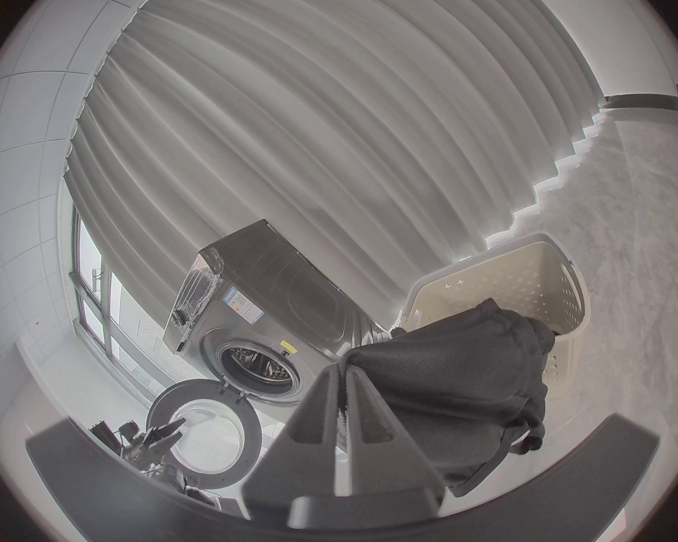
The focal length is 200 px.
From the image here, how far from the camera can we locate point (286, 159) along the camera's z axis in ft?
2.335

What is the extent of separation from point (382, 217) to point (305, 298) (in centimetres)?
47.5

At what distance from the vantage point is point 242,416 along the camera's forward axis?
25.55 inches

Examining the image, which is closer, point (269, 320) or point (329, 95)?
point (269, 320)

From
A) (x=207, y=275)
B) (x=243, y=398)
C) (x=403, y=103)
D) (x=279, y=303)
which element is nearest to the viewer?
(x=207, y=275)

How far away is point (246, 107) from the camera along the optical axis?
0.641 m

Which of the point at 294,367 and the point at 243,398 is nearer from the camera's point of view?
the point at 294,367

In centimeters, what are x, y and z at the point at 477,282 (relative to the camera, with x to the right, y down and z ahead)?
(35.7, 3.4, 44.8)

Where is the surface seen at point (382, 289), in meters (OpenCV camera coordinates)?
(0.220, 0.092, 0.982)

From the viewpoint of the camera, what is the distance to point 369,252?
83.7 centimetres

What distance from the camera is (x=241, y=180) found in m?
0.756

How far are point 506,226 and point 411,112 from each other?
0.681 metres

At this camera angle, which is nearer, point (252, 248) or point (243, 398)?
point (252, 248)

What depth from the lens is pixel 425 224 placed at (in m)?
0.788

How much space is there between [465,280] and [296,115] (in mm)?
831

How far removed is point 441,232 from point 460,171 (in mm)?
284

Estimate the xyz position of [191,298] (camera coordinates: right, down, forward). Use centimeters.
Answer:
(-43.9, 8.4, 50.5)

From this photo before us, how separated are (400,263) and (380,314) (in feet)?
0.905

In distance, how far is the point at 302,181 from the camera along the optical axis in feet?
2.410

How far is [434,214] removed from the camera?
0.791 metres

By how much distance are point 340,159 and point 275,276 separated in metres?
0.515

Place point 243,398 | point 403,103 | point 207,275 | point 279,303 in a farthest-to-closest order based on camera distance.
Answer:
point 243,398 > point 403,103 > point 279,303 > point 207,275

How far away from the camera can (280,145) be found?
70.2cm
